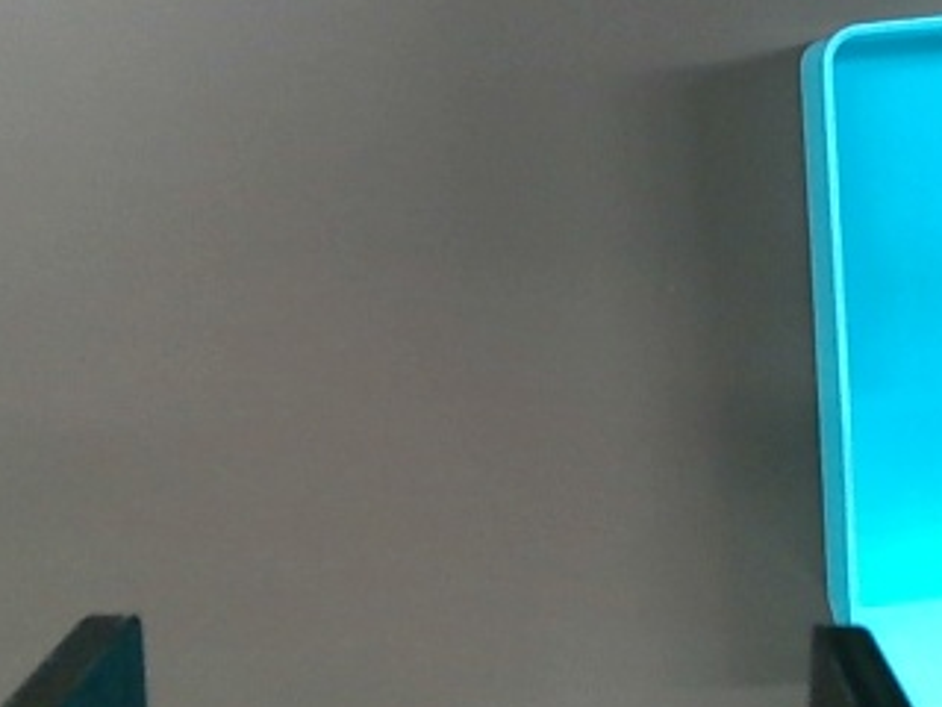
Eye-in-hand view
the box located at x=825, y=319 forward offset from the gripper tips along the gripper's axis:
37.5 cm.
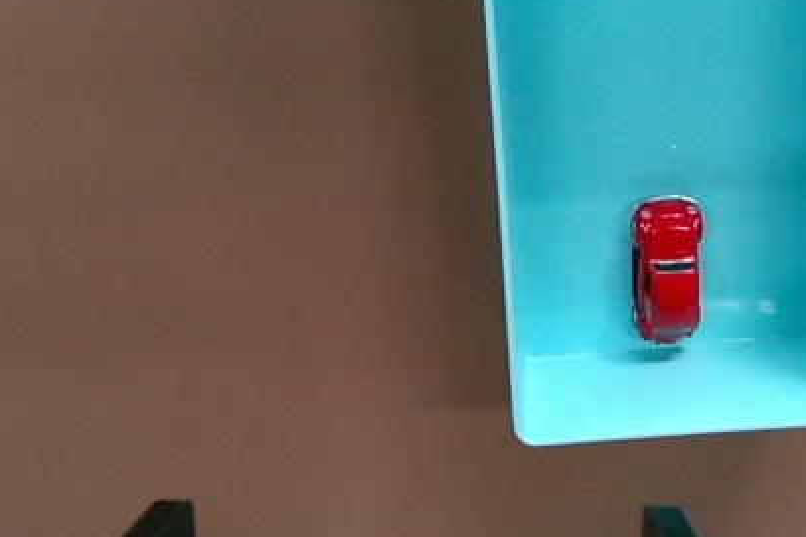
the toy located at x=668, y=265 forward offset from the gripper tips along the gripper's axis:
34.2 cm.
